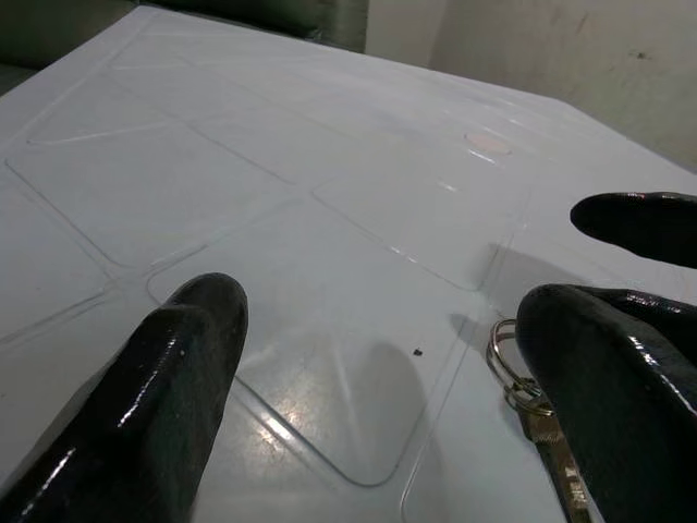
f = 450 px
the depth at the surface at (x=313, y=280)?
I'd say 17.8 cm.
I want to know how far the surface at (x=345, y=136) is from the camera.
Its depth is about 34.8 cm.
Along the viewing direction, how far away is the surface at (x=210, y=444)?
The depth is 8.1 cm.
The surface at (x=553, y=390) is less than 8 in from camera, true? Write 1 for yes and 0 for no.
1
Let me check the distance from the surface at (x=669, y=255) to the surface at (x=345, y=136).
23.2 cm or so.
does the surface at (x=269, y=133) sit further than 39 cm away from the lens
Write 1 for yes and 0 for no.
0
